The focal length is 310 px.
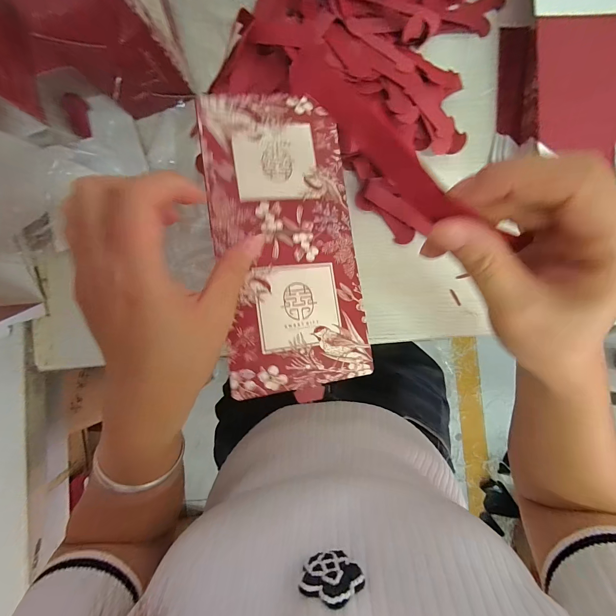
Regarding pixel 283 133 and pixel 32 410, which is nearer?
pixel 283 133

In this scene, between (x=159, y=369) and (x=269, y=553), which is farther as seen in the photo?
(x=269, y=553)

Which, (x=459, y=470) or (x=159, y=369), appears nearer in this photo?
(x=159, y=369)

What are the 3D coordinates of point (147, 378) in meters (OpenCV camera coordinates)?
(-0.083, 0.036, 0.160)

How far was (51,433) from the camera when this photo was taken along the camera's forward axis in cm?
32.9

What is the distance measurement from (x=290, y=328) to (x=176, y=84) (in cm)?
24.1

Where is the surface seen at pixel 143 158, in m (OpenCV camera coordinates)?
(-0.149, -0.135, 0.280)

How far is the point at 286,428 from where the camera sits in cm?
32.6

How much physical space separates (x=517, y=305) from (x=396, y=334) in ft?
0.539

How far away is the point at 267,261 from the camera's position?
0.680ft

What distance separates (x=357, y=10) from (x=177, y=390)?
339mm

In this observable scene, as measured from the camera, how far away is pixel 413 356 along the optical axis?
1.614 feet

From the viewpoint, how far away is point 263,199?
0.212m

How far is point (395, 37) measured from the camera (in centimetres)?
27.9

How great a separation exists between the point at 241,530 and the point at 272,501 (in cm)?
3.1

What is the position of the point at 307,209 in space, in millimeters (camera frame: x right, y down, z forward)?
(0, -70, 220)

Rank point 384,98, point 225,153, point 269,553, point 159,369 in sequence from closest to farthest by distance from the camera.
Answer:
point 159,369
point 269,553
point 225,153
point 384,98

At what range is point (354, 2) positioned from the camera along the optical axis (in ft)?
0.881

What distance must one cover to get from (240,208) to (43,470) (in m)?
0.337

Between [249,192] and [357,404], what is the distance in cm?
25.7

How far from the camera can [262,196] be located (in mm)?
213

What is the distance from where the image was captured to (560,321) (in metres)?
0.127

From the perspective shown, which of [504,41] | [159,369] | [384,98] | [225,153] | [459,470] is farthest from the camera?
[459,470]
